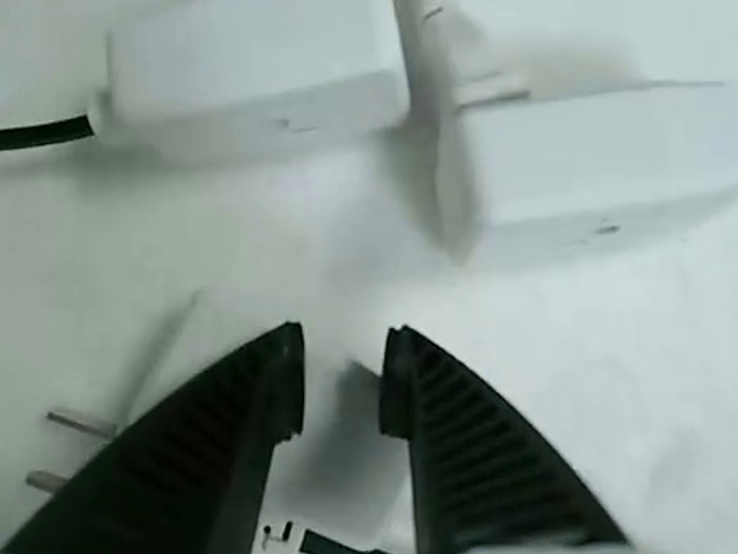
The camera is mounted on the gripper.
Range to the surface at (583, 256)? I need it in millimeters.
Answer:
136 mm
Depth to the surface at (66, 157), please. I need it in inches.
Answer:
5.3 in
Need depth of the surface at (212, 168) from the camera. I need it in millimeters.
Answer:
137 mm
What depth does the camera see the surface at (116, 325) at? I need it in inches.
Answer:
5.4 in
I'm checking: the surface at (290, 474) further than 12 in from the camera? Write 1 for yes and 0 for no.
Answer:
0
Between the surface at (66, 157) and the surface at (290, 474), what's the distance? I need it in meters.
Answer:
0.073 m
